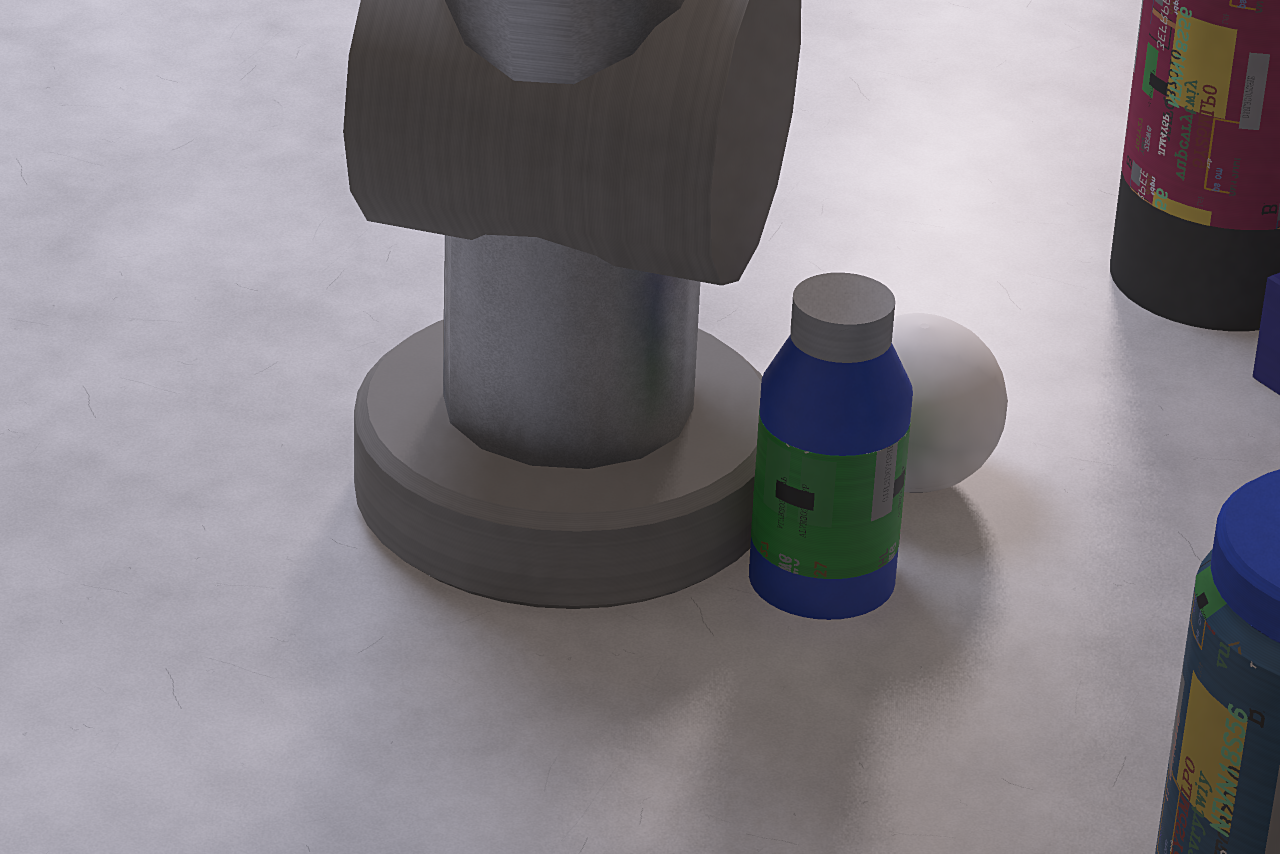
If you stretched a string from the bottle near (831,454) straight to the surface at (1032,125), how long would it be? (in cm) A rough figure will do. Format: JSON

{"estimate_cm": 35}

distance from camera to the bottle near (831,454)? (in cm) A rough figure will do. Format: JSON

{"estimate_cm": 105}

Is the surface at (1214,566) farther from the camera than the surface at (930,449)? Format: JSON

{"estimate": false}

From this vantage point, how far off is the surface at (594,427)? (in cm) A rough figure will do. Format: JSON

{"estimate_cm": 108}

From this vantage point, how far off is the surface at (950,246)? (in cm) A rough figure will do. Format: JSON

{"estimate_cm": 128}

i need the depth for the surface at (509,735)
(in cm) A rough figure will do. Format: JSON

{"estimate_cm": 103}

Depth reading at the surface at (1032,125)? (in cm) A rough figure will do. Format: JSON

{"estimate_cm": 136}

